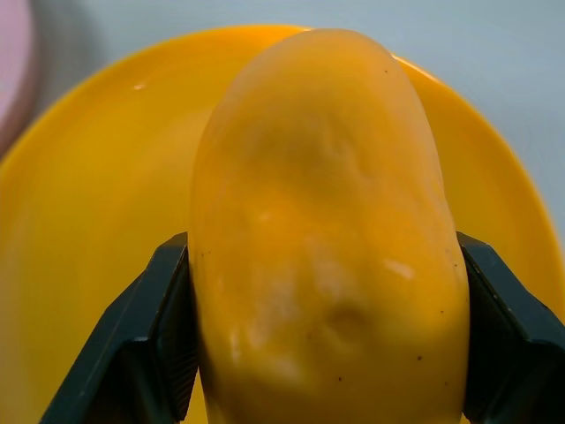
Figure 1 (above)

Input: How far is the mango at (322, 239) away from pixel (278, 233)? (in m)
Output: 0.008 metres
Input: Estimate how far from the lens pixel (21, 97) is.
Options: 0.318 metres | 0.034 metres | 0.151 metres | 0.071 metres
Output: 0.151 metres
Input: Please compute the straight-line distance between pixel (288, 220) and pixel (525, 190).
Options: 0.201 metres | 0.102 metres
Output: 0.102 metres
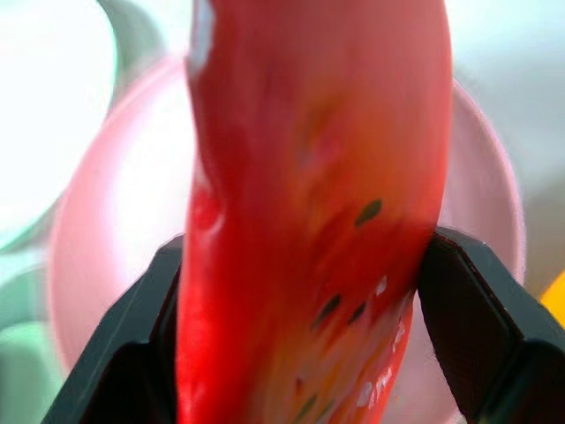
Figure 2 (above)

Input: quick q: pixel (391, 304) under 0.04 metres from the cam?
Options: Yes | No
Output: No
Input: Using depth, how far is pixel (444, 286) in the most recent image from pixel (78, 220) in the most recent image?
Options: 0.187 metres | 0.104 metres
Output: 0.187 metres
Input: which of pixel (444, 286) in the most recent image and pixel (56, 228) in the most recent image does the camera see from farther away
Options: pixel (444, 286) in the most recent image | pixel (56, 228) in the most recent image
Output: pixel (56, 228) in the most recent image
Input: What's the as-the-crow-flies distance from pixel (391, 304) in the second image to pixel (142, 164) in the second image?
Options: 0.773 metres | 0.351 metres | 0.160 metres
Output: 0.160 metres
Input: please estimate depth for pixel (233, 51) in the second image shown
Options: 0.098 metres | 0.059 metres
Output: 0.059 metres
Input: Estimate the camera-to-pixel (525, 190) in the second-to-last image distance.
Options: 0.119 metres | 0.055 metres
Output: 0.119 metres
